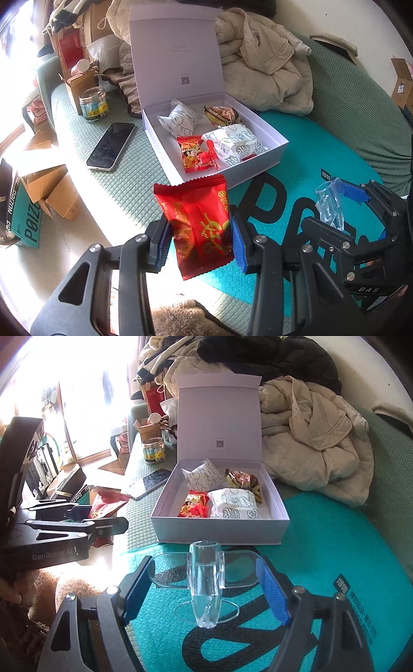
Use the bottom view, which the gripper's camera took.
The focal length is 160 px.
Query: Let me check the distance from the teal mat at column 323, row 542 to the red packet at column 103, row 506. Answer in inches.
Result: 14.8 inches
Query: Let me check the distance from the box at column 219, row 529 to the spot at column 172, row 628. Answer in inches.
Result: 6.4 inches
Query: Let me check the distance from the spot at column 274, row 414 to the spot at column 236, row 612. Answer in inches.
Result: 19.5 inches
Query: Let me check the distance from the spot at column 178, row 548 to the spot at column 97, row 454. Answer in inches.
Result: 91.3 inches
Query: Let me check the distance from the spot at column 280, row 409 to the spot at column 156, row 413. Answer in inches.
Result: 18.6 inches
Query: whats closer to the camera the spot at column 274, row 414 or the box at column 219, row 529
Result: the box at column 219, row 529
